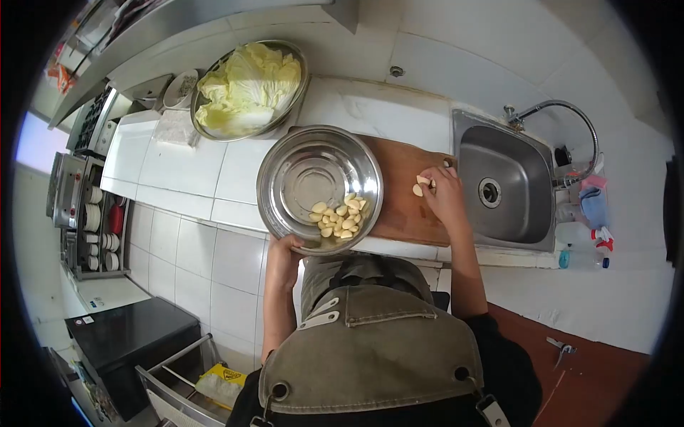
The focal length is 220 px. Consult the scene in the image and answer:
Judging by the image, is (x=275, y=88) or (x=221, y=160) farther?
(x=221, y=160)

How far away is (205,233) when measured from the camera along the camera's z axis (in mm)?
1326

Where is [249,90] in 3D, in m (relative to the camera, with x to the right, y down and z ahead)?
(-0.199, -0.247, 0.362)

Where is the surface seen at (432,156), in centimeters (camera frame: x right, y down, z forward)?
(21.0, -13.5, 49.5)

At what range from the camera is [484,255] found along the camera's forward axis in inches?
19.07

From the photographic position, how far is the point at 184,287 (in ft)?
4.272

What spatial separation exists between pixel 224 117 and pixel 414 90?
1.642ft

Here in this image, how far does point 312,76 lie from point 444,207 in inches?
19.50

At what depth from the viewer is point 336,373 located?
18.0 centimetres

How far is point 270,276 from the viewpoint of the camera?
31.7 centimetres

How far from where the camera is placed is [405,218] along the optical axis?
1.528ft

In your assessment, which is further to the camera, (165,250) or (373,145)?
(165,250)

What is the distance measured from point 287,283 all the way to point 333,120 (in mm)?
396

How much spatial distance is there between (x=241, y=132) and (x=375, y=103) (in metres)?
0.342

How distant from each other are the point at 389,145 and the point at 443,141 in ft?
0.530

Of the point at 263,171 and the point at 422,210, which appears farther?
the point at 422,210

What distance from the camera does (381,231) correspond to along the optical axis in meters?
0.469

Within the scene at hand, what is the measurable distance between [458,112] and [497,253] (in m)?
0.413

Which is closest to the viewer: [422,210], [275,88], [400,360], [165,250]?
[400,360]

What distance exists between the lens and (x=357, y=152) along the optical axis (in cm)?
39.0

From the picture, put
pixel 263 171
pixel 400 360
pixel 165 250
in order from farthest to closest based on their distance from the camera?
pixel 165 250 → pixel 263 171 → pixel 400 360

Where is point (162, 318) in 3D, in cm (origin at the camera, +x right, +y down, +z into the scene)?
(-146.7, 85.3, 110.0)

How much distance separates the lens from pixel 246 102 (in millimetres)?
374
